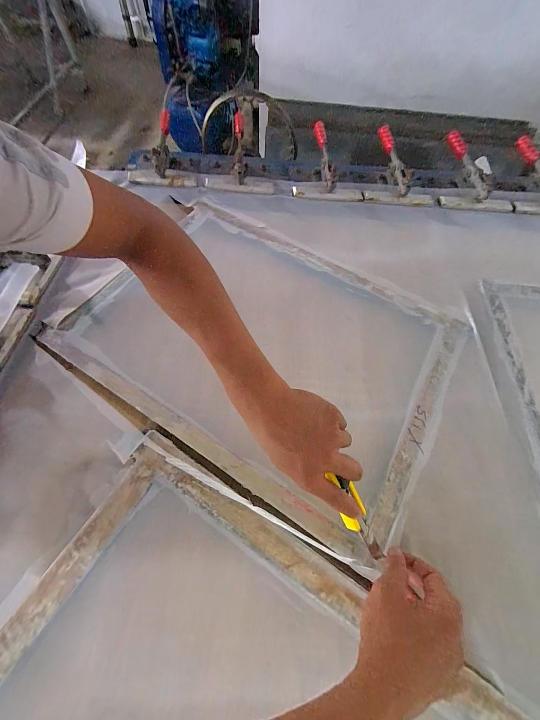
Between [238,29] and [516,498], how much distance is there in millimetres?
1951

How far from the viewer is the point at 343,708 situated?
21.2 centimetres

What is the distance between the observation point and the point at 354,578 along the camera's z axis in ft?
1.038

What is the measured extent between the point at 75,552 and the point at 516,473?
559 millimetres

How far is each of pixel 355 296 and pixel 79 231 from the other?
1.337 feet

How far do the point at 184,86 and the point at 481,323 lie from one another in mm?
1745

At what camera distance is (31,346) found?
42.7 centimetres

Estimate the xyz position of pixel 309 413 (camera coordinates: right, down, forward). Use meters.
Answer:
(0.038, 0.051, 0.266)

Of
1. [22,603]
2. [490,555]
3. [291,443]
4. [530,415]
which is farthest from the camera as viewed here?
[530,415]

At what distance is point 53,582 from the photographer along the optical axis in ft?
1.025

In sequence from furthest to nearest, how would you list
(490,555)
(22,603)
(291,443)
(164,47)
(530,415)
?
(164,47) → (530,415) → (490,555) → (22,603) → (291,443)

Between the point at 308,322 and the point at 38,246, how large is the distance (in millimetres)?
357

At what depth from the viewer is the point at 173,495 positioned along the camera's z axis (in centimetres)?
34.8

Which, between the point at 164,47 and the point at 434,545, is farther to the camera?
the point at 164,47

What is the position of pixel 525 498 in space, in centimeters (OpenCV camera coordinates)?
(33.1, 17.7, 36.2)

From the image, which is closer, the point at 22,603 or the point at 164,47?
the point at 22,603

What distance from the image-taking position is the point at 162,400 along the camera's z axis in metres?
0.400

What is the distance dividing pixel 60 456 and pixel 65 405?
0.070 m

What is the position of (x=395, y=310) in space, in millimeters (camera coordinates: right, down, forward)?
(219, -87, 475)

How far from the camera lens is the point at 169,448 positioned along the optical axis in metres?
0.371

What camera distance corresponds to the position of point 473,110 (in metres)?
1.473

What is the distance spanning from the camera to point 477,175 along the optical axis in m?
0.597

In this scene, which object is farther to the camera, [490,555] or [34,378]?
[34,378]
